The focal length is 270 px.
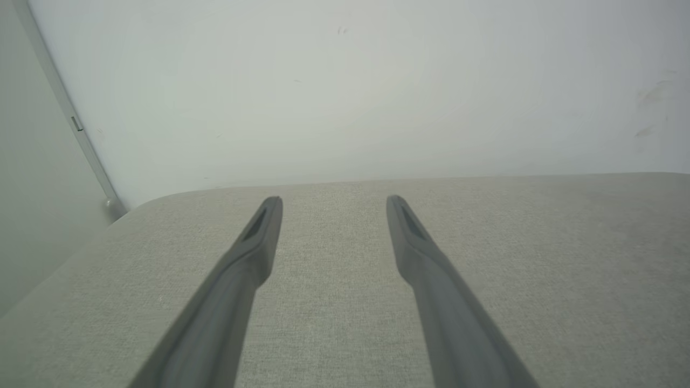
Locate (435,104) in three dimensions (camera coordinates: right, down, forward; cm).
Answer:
(20.4, -18.5, 60.8)

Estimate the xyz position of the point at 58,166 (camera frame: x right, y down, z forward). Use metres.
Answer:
(-0.680, -0.044, 0.587)

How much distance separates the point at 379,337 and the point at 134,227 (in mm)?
398

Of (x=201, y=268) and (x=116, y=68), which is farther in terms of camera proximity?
(x=116, y=68)

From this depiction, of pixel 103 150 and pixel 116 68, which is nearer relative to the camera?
pixel 116 68

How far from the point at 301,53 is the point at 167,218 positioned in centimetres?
41.2

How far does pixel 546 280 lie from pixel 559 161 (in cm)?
57.2

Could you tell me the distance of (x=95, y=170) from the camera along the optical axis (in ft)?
2.245

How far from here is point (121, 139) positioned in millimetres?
666

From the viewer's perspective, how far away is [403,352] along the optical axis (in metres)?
0.204

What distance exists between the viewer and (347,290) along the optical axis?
0.257 metres

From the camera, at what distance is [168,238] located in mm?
353

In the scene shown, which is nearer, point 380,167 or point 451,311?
point 451,311

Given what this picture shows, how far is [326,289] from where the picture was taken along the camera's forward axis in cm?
25.9

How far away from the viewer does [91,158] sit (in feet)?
2.211

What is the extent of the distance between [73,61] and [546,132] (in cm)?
113.4

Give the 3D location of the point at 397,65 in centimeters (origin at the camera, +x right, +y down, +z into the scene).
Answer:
(11.0, -25.8, 57.0)

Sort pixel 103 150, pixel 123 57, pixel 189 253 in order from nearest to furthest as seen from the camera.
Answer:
pixel 189 253
pixel 123 57
pixel 103 150

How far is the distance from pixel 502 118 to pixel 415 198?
15.10 inches

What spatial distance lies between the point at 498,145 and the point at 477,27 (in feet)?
0.913

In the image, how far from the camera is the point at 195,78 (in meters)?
0.591

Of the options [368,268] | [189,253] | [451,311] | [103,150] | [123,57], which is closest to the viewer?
[451,311]

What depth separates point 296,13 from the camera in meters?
0.527
